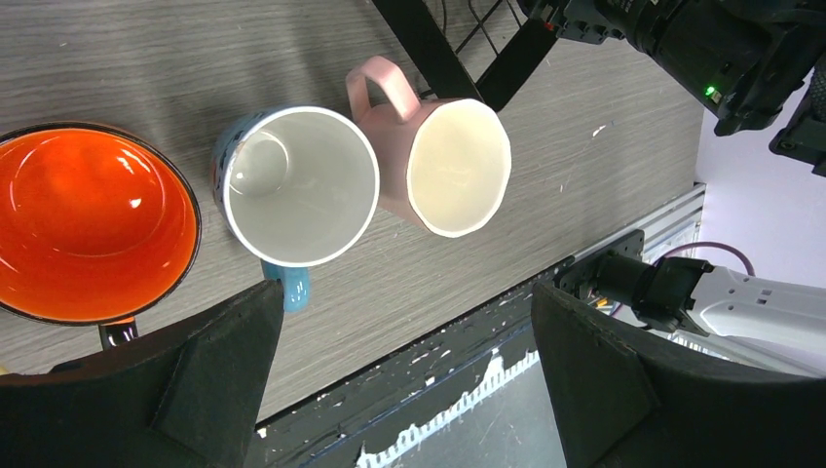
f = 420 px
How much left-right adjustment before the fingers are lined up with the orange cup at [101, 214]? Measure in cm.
18.0 centimeters to the left
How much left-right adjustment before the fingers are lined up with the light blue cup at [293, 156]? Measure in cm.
8.2 centimeters to the left
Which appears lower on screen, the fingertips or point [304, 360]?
point [304, 360]
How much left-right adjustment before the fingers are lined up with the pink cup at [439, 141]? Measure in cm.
2.0 centimeters to the right
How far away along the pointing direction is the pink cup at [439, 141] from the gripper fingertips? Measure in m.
approximately 0.140 meters
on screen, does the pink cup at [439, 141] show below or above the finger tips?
above
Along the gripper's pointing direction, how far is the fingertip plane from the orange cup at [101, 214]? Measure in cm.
approximately 8.4 centimeters
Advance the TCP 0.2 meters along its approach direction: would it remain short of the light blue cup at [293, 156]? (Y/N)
N
